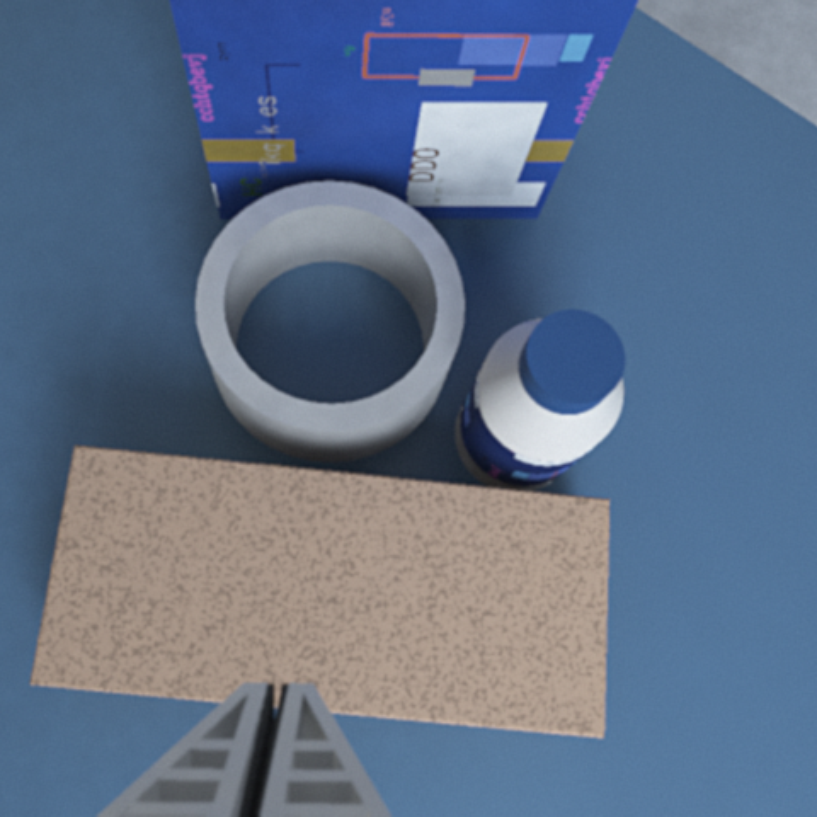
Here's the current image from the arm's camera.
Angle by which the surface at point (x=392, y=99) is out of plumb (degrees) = 0
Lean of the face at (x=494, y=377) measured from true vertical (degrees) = 29
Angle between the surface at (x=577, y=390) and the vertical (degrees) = 90
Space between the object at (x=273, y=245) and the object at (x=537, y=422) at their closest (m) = 0.010
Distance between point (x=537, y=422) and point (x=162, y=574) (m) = 0.132
